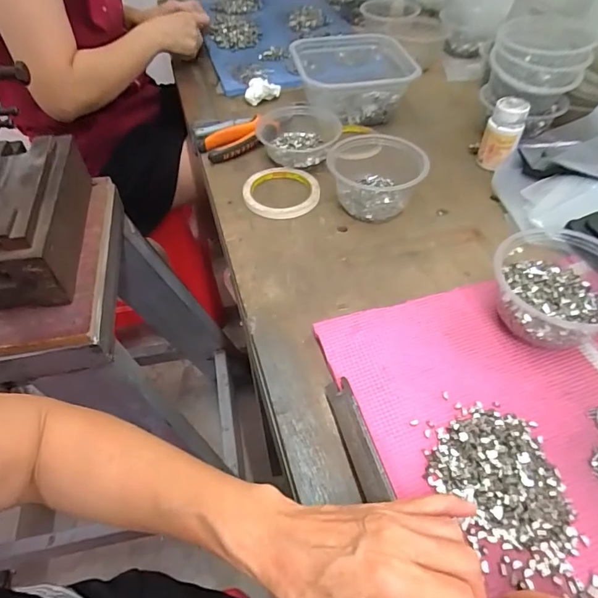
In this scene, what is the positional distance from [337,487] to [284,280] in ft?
0.725

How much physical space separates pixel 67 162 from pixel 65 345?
0.825 ft

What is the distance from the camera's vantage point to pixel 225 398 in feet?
3.222

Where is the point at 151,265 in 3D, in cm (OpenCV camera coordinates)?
(-26.1, -6.0, 77.1)

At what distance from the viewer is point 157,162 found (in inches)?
34.35

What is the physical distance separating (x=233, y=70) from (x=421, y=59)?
33.4 centimetres

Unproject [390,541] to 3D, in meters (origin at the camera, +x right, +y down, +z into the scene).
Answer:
(0.051, 0.136, 0.244)

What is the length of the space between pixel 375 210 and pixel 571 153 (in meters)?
0.261

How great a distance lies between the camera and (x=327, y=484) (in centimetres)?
33.3

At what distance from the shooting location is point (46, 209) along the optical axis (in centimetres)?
49.2

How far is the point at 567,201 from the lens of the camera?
0.521 meters

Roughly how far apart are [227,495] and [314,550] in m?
0.068

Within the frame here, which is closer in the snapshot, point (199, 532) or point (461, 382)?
point (199, 532)

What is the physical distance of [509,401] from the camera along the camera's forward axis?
14.21 inches

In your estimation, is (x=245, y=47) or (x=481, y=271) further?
(x=245, y=47)

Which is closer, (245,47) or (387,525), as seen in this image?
(387,525)

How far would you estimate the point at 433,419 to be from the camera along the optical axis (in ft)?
1.154

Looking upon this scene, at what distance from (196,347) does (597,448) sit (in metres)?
0.831

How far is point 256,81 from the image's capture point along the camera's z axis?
70.8cm

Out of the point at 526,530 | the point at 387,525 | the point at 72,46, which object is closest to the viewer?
the point at 387,525

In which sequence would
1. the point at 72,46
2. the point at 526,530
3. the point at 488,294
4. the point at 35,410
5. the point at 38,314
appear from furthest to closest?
the point at 72,46, the point at 38,314, the point at 488,294, the point at 35,410, the point at 526,530

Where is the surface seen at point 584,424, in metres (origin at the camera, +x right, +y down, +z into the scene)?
(0.227, 0.100, 0.348)

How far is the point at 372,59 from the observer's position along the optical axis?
0.742 meters
